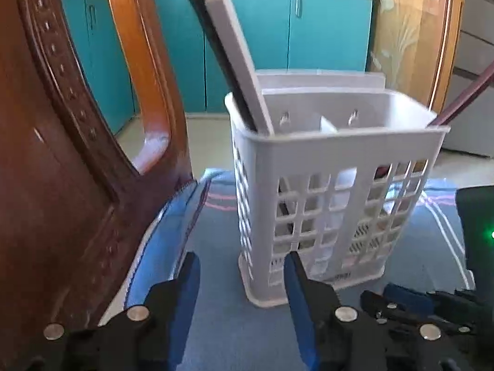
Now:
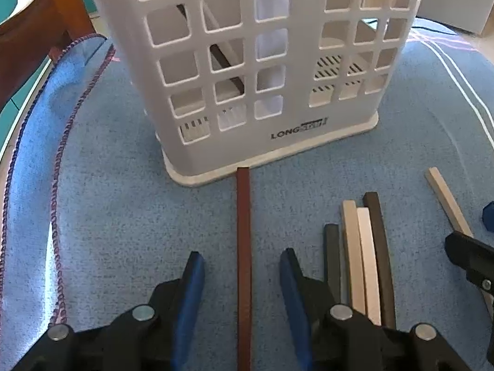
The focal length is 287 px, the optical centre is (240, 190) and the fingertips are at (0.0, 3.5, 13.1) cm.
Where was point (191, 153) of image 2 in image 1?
[270, 290]
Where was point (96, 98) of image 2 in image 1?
[197, 234]
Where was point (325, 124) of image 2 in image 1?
[349, 276]
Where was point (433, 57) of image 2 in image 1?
[430, 218]
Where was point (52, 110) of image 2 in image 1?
[164, 236]
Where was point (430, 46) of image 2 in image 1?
[431, 207]
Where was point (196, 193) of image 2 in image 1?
[267, 313]
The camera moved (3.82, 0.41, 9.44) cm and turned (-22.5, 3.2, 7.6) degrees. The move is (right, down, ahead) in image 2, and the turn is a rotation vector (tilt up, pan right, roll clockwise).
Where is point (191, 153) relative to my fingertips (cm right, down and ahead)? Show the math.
Same point in image 1: (270, 290)
Lens distortion: small
Without the rotation = (270, 290) rotated by (22.5, -3.2, -7.6) degrees = (258, 170)
Parallax in x = 258 − 191 = 67 px
Pixels from centre = 258 − 240 = 18 px
Depth = (focal length × move right − pixels from centre × move ahead) ÷ parallax = (287 × 3.82 − 18 × 9.44) ÷ 67 = (1096.34 − 169.92) ÷ 67 = 926.42 ÷ 67 = 13.8 cm
Right of the camera = (x − centre x) × depth ÷ focal length = (191 − 240) × 13.8 ÷ 287 = -2.4 cm
Down from the camera = (y − centre y) × depth ÷ focal length = (153 − 190) × 13.8 ÷ 287 = -1.8 cm
From the fingertips = (right, down, depth) − fingertips = (-2.4, -1.8, 13.8) − (0.0, 3.5, 13.1) = (-2.4, -5.3, 0.7) cm
Between the fingers? no
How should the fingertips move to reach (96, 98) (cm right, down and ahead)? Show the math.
Same point in image 1: (197, 234)
Lens distortion: too large to triangulate
Depth ≈ 16.6 cm
Right of the camera ≈ -9.5 cm
Down from the camera ≈ -6.1 cm
From the fingertips = (right, down, depth) − fingertips = (-9.5, -6.1, 16.6) − (0.0, 3.5, 13.1) = (-9.5, -9.6, 3.5) cm
Between the fingers? no
